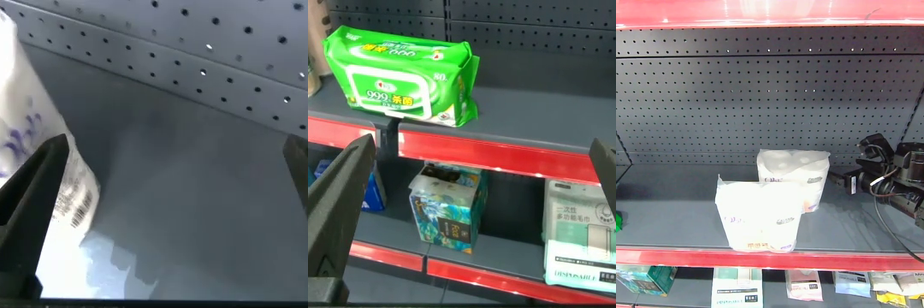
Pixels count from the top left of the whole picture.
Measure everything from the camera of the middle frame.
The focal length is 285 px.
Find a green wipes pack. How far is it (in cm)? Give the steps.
Pixel: (400, 72)
Edges: (330, 67), (473, 86)
Size in the image = √((473 − 330)² + (86 − 67)²) = 144 px
Physical size ≈ 19.2 cm
Distance = focal length × physical size ÷ size in the image = 285 × 19.2 ÷ 144 = 38.0 cm
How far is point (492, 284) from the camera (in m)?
0.651
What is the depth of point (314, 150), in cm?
91.0
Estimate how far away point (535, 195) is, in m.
0.814
